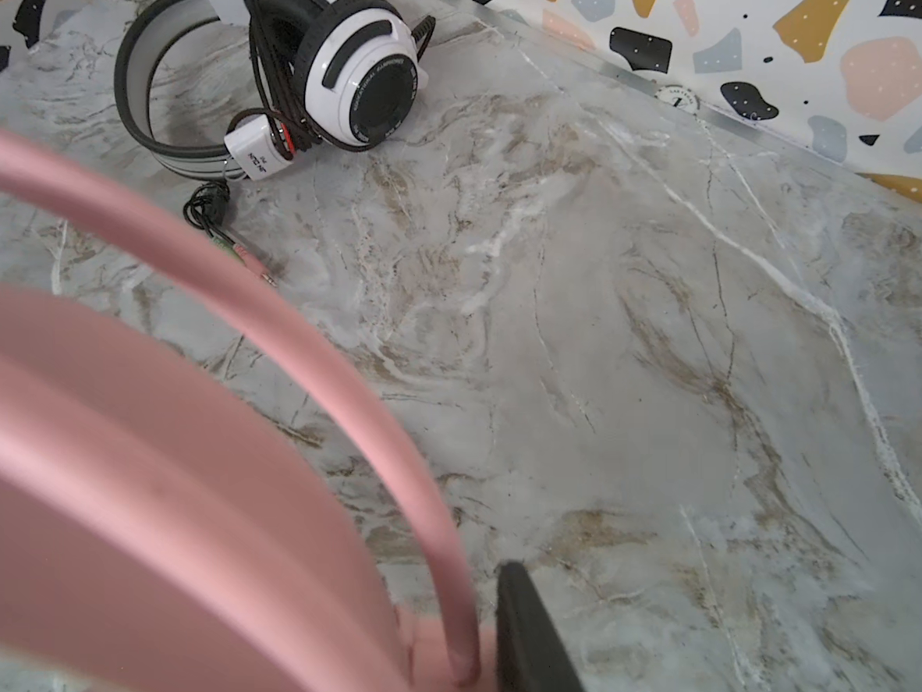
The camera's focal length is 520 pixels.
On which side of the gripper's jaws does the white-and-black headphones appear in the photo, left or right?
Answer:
left
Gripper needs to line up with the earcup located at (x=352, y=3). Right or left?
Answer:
left
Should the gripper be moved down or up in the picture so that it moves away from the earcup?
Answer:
down
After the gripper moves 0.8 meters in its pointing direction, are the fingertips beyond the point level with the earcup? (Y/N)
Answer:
Y
